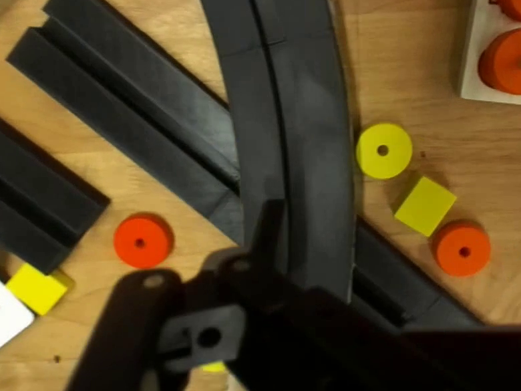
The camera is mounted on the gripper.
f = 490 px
* **the yellow cube real width:** 2.9 centimeters
* **line length the straight black track at pixel (145, 103) to the curved black track at pixel (292, 76):** 10.7 centimeters
* **the straight black track at pixel (145, 103) distance from lens:** 31.2 centimeters
